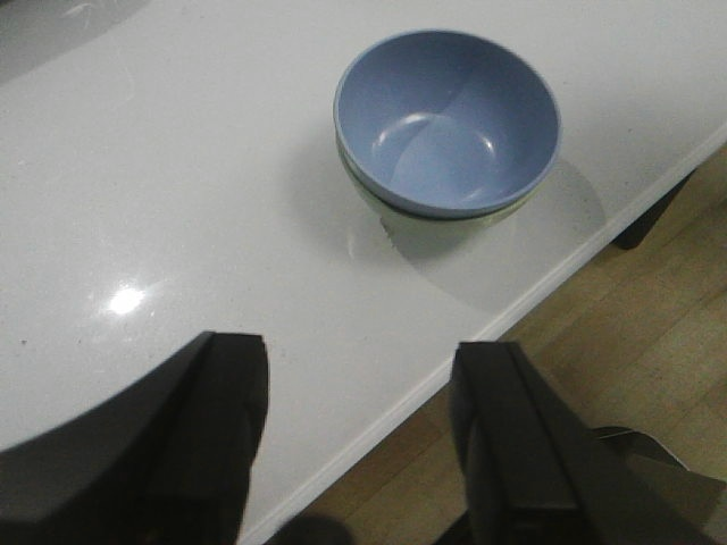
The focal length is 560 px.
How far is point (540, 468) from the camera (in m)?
0.08
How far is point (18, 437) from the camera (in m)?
0.32
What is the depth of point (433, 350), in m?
0.34
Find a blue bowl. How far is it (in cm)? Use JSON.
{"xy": [448, 124], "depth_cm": 38.6}
